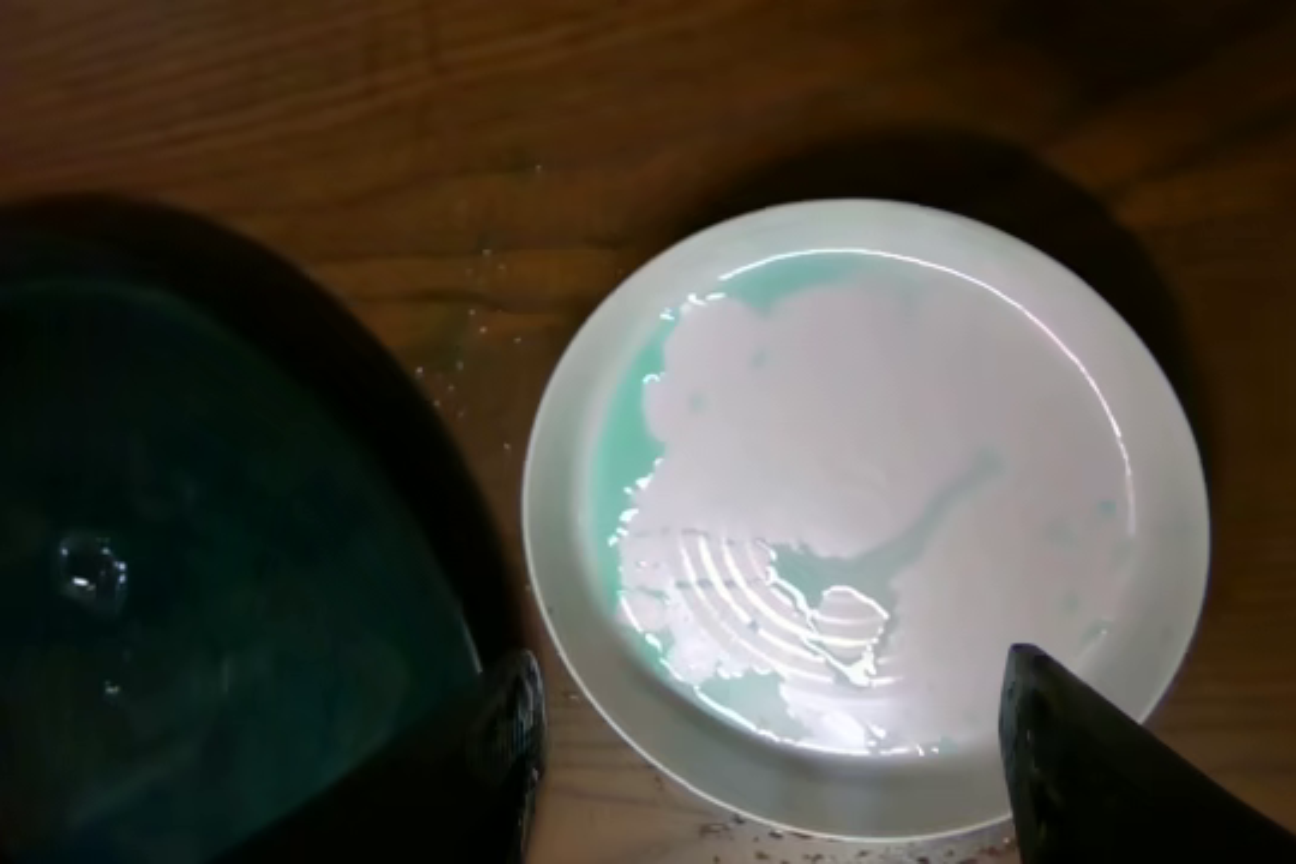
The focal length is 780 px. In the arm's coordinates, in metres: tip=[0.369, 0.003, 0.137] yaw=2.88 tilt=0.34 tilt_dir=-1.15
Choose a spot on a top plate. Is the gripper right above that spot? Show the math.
Top plate: at (865, 476)
Going straight down, the gripper lands at: (863, 472)
Gap right in the picture ~ 0.001 m
Gap up in the picture ~ -0.002 m
Picture right, in the arm's axes = (cos(yaw), sin(yaw)) = (cos(2.88), sin(2.88)) = (-0.966, 0.259)
Picture up, in the arm's axes = (-sin(yaw), cos(yaw)) = (-0.259, -0.966)
Move = gap right * picture right + gap up * picture up = 0.001 * (-0.966, 0.259) + (-0.002) * (-0.259, -0.966) = (0.000, 0.002) m
Goal = tip + move = (0.369, 0.003) + (0.000, 0.002) = (0.369, 0.005) m
Distance to move = sqrt(0.000**2 + 0.002**2) = 0.002 m
Lined up (within 0.02 m)? 0.002 < 0.02, so yes
